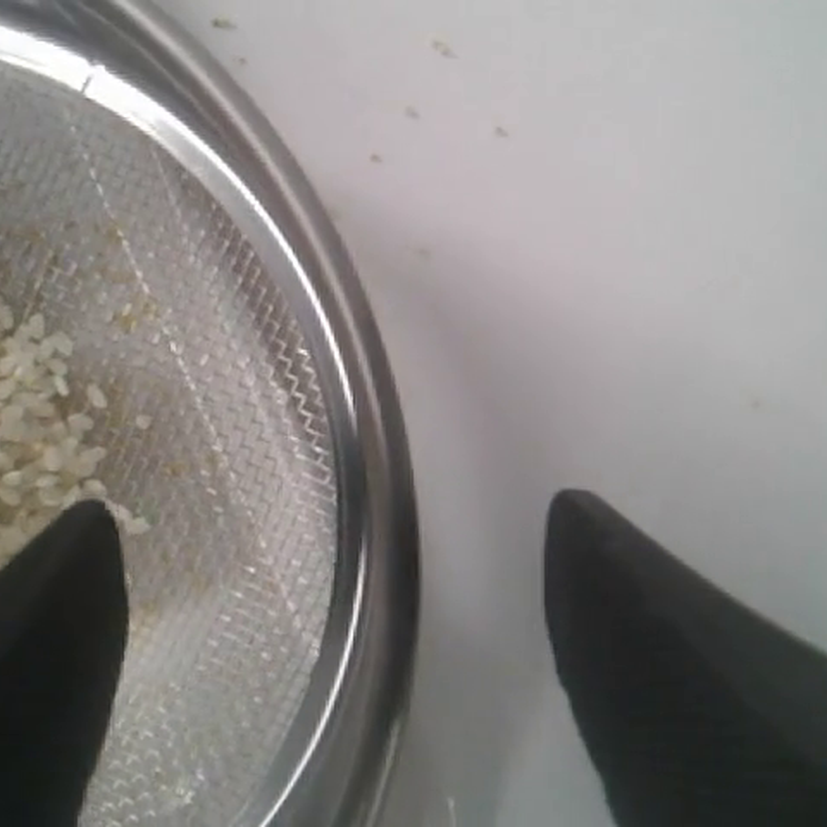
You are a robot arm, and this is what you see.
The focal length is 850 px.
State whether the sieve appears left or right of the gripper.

left

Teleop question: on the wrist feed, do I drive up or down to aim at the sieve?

up

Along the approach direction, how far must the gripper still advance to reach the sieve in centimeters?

7.8

